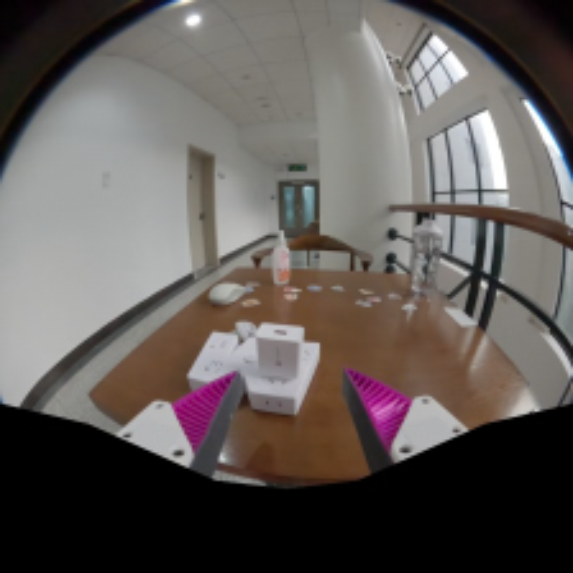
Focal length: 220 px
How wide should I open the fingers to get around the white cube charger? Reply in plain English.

The white cube charger measures 0.040 meters across.

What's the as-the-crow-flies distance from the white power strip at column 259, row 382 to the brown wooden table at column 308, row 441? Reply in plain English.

The distance separating the white power strip and the brown wooden table is roughly 0.081 meters.

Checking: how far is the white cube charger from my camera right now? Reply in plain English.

The white cube charger has a depth from the camera of 0.205 meters.

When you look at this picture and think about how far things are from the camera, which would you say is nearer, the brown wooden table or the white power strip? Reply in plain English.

Between the white power strip and the brown wooden table, the nearer to the camera turns out to be the brown wooden table.

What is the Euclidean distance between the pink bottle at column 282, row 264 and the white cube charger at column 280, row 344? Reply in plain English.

The estimated distance from the white cube charger to the pink bottle is 0.405 meters.

